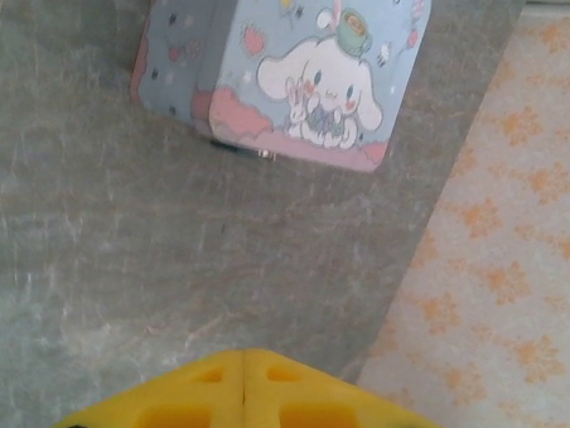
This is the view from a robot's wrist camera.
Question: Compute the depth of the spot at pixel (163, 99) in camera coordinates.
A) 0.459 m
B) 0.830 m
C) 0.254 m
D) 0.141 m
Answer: C

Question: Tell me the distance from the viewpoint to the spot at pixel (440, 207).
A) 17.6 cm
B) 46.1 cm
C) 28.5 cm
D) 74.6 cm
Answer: D

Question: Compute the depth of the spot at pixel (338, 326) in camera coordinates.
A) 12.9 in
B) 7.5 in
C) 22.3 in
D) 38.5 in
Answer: C

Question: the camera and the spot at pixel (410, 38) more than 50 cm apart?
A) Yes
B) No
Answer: B

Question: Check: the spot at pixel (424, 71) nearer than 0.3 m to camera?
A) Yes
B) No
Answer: B

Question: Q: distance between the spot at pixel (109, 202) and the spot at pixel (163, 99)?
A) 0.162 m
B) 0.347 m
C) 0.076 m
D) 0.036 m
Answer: C

